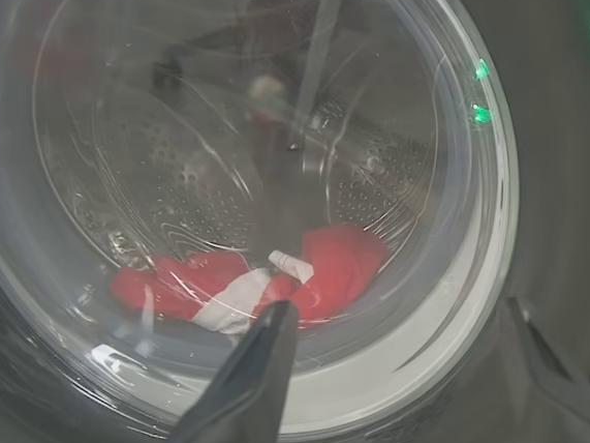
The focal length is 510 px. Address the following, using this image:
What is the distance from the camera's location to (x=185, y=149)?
405mm

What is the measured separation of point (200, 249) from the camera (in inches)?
17.02

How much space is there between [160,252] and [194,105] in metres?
0.119

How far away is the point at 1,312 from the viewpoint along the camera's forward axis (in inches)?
14.19

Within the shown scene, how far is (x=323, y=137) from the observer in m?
0.388

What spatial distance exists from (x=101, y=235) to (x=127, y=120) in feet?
0.291

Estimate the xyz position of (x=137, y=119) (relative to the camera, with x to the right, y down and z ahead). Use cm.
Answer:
(-10.9, -7.1, 39.3)

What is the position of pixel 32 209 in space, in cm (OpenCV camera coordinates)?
(-17.2, -0.6, 37.4)

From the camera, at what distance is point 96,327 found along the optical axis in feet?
1.281

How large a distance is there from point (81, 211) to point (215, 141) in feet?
0.360

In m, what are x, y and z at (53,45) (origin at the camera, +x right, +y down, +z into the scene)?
(-0.144, -0.106, 0.346)

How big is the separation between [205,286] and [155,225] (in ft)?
0.200

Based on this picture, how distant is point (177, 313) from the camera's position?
0.413 m

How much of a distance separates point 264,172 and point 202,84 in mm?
77

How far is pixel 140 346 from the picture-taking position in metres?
0.396

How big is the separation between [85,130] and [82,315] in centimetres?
12.9

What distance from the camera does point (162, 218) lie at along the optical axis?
1.383 ft

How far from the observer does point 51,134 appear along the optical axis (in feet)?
1.233
